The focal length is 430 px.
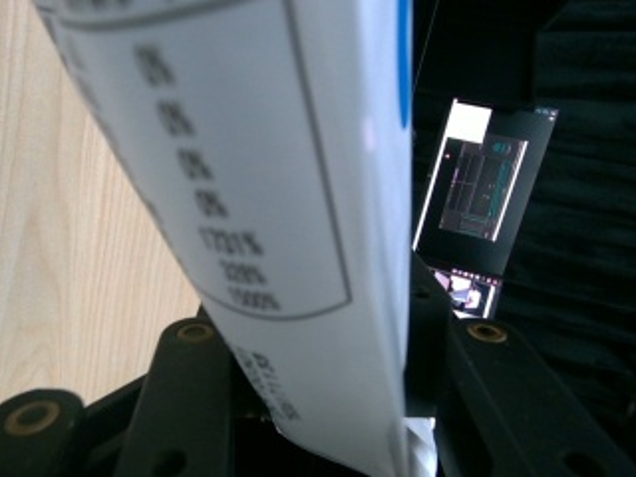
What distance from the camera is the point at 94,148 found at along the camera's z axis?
0.730 ft

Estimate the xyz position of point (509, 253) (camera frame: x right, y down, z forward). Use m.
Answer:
(0.831, 0.065, 1.963)

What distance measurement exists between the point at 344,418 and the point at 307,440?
0.40 inches

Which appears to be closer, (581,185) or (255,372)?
(255,372)

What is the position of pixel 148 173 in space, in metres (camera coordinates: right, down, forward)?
(-0.018, -0.007, 0.044)

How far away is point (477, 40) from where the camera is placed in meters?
1.593

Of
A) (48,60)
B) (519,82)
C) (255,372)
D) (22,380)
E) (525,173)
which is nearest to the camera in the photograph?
(255,372)

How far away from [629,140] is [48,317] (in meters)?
2.213

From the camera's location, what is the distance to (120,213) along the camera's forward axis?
0.258 m

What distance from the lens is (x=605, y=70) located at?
183.5cm

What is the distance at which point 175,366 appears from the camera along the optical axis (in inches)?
2.61

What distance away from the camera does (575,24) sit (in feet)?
5.969

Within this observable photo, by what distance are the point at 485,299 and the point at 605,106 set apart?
3.013ft

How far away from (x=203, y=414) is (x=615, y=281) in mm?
2333

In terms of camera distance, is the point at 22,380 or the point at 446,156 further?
the point at 446,156

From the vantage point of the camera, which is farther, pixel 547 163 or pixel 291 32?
pixel 547 163

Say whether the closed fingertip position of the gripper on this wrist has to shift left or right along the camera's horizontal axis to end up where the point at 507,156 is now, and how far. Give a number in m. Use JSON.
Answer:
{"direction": "right", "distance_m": 0.781}

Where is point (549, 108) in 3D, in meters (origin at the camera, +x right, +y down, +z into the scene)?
(0.924, -0.524, 1.816)

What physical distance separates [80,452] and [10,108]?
0.170m

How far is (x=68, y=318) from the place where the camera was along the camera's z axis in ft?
0.766

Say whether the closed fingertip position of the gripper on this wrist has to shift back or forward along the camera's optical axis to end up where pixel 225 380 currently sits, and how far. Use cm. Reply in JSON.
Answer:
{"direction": "back", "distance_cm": 4.9}

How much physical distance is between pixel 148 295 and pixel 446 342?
28.4 centimetres

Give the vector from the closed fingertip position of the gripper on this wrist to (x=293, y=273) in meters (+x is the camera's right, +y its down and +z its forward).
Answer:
(-0.002, -0.003, -0.064)

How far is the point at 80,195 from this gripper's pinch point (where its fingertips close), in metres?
0.169

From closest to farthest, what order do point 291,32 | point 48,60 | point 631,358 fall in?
point 291,32
point 48,60
point 631,358

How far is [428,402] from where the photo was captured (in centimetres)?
8.2

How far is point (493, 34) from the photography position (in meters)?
1.586
